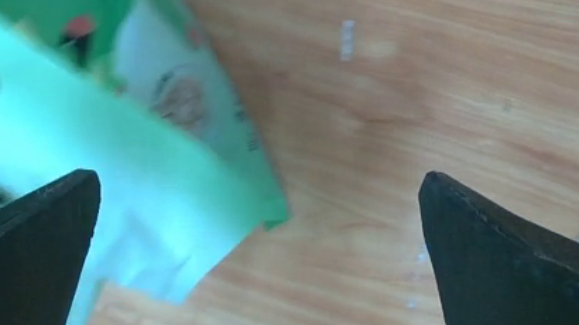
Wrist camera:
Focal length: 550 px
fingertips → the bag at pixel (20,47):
12.0cm.
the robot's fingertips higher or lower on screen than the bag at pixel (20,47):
Lower.
